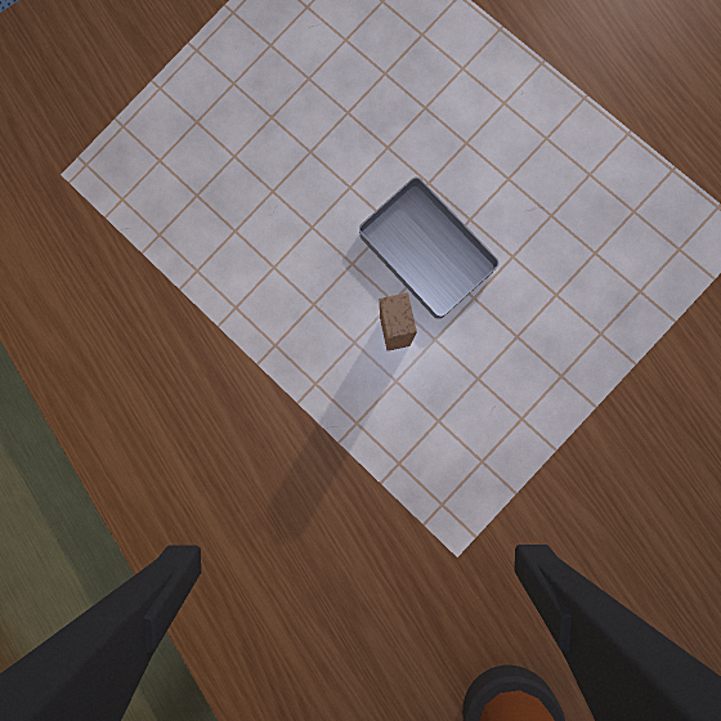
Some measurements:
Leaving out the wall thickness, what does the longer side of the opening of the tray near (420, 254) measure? 5 inches
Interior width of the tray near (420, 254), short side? 3 inches
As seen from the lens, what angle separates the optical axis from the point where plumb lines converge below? 5°
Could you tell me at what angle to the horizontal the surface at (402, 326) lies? 1°
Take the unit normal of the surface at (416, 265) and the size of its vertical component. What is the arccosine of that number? 0°
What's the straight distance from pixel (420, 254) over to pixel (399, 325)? 5 inches
